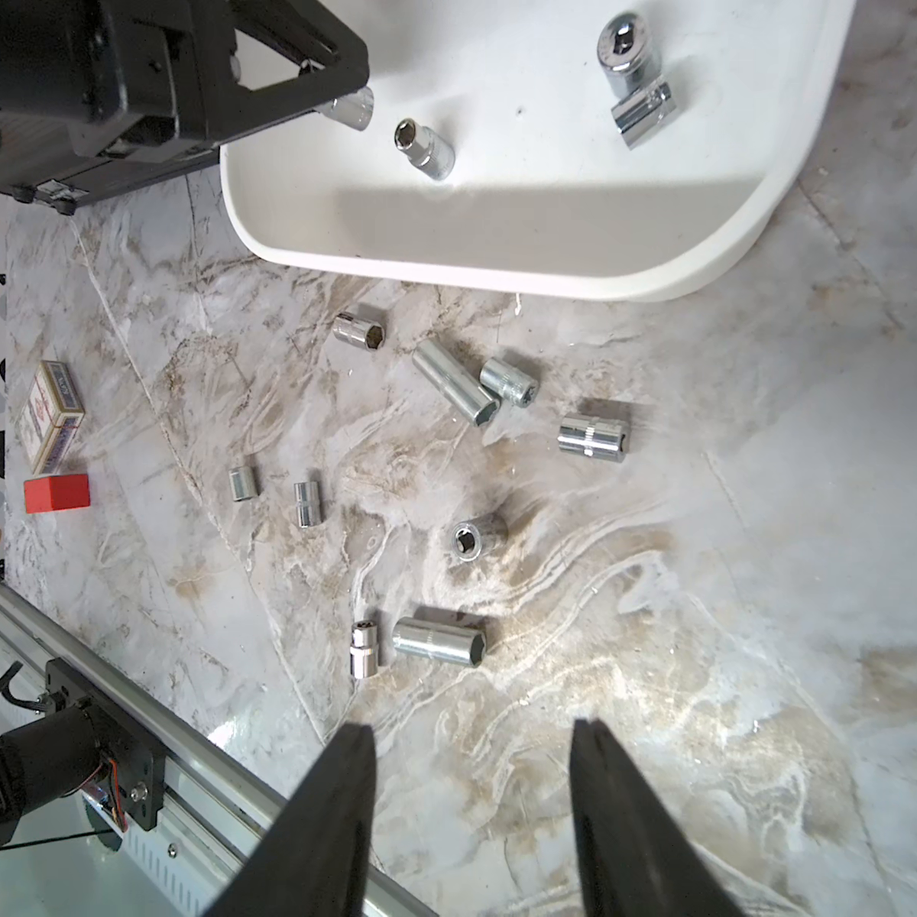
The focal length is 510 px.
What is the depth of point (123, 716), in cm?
43.9
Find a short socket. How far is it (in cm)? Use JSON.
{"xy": [503, 377], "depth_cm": 23.2}
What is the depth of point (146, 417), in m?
0.41
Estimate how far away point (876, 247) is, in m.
0.17
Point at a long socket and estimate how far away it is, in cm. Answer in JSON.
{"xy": [436, 361], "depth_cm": 24.8}
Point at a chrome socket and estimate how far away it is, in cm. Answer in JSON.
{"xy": [594, 437], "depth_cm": 20.9}
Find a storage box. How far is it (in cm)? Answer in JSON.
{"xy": [50, 422], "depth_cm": 46.4}
